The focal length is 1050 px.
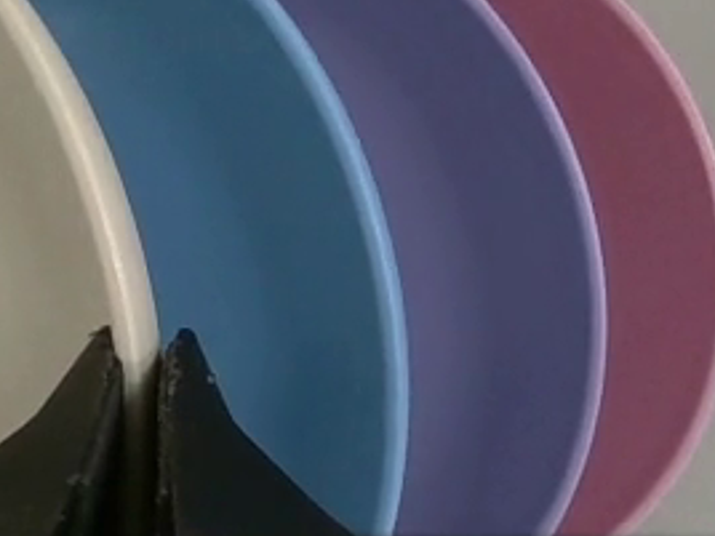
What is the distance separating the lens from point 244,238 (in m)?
0.197

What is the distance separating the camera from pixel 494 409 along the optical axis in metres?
0.240

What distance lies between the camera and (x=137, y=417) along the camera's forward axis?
0.106 m

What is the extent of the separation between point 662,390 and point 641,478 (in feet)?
0.074

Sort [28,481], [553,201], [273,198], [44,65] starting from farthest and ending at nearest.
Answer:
[553,201] → [273,198] → [44,65] → [28,481]

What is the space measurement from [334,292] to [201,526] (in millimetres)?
98

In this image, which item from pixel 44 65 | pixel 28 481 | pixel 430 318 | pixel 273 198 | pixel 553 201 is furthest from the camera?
pixel 430 318

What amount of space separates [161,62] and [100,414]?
110mm

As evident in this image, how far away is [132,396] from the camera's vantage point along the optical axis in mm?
113

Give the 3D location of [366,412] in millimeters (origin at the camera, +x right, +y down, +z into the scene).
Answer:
(1, 23, 173)

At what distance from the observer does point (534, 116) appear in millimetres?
217

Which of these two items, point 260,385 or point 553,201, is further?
point 553,201

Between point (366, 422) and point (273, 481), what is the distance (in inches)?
3.24

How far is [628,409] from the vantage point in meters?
0.276

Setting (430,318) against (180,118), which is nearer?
(180,118)

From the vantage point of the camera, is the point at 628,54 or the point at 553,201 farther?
the point at 628,54

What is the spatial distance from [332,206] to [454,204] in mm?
75

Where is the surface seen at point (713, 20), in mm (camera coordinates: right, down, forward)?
(150, -106, 471)

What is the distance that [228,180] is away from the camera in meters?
0.197

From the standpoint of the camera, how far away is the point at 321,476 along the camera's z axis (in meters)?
0.184

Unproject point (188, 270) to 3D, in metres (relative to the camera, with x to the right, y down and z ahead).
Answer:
(-0.034, 0.001, 0.209)

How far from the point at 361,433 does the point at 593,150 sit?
0.128 meters

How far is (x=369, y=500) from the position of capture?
0.173m
